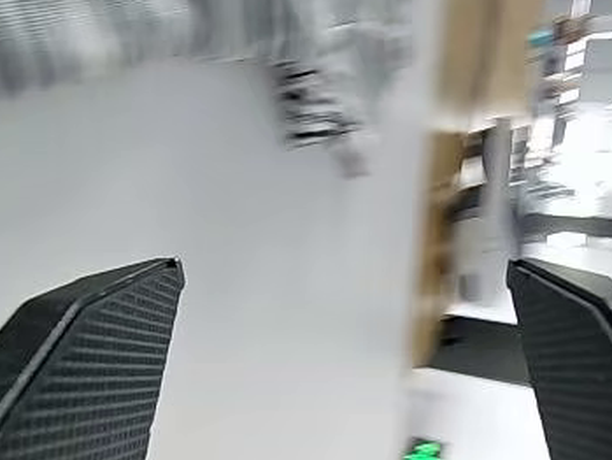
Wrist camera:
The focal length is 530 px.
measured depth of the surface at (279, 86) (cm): 27
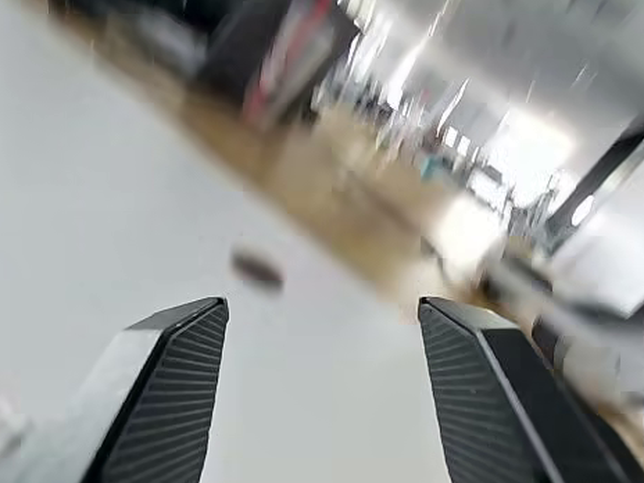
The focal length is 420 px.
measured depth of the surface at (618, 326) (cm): 50
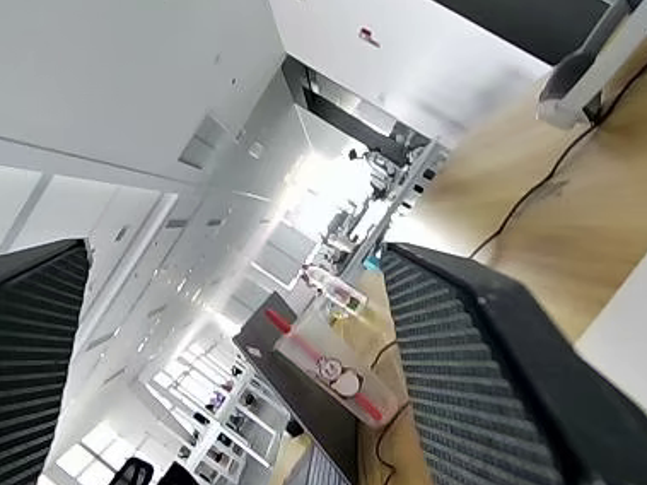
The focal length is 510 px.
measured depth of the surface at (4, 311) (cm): 7
